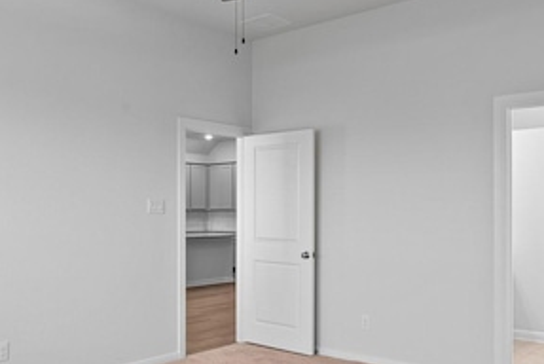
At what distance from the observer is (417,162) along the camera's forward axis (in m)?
5.03

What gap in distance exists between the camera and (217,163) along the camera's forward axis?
33.3ft

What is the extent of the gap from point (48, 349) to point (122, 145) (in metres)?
1.66

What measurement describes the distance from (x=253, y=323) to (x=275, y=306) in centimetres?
33

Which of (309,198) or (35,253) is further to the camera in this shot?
(309,198)

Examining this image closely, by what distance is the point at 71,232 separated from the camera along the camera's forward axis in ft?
14.7

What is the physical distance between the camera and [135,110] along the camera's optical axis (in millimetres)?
4966

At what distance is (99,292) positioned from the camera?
4.68 m

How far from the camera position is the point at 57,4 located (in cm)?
439

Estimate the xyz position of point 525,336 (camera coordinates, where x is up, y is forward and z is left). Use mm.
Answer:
(-1543, 6376, -2525)

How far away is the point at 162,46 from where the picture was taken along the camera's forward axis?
17.1 ft

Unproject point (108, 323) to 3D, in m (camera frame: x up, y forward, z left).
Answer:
(-1.11, 4.73, 1.29)

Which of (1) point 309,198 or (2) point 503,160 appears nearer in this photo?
(2) point 503,160

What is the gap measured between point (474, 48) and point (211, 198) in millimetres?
6139

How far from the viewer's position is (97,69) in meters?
4.67

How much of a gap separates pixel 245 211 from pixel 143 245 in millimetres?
1319

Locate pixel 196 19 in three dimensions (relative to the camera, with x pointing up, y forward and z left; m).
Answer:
(1.47, 5.44, 0.70)

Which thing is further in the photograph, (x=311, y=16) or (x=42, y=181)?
(x=311, y=16)

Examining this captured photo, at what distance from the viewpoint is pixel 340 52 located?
5511mm

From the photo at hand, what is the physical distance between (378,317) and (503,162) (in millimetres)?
1644

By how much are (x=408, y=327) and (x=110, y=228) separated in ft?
8.29
